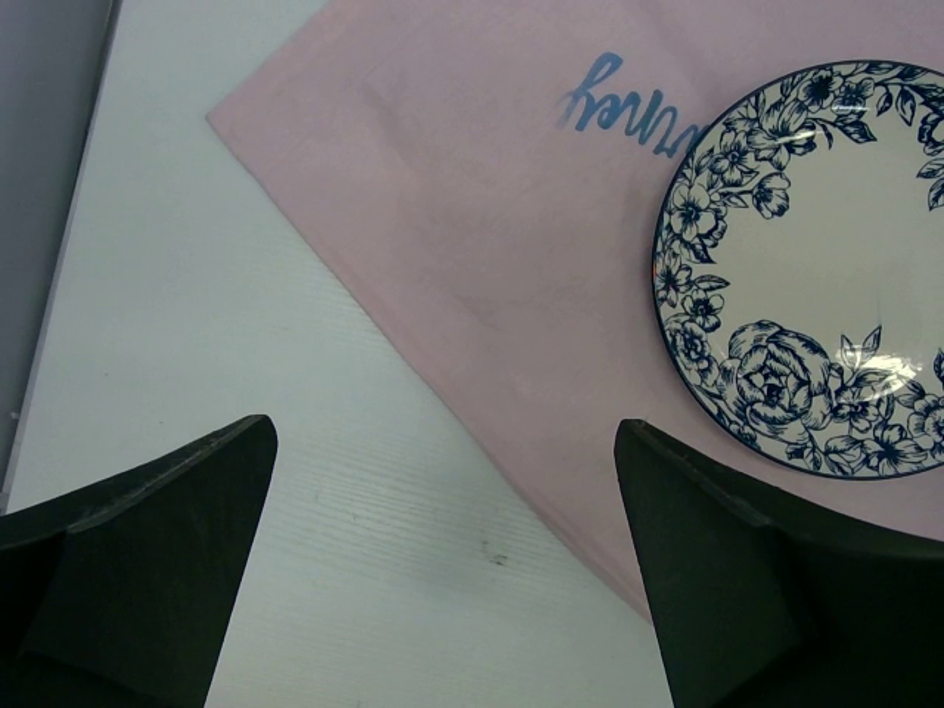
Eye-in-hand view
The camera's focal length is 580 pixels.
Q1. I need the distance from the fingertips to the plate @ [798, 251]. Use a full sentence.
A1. The Euclidean distance from the gripper fingertips to the plate @ [798, 251] is 10.2 inches.

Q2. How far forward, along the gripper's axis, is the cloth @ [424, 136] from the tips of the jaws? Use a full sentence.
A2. The axial distance from the jaws to the cloth @ [424, 136] is 8.6 inches.

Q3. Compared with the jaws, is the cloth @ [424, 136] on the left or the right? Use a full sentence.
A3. To center on the cloth @ [424, 136], the arm must translate left.

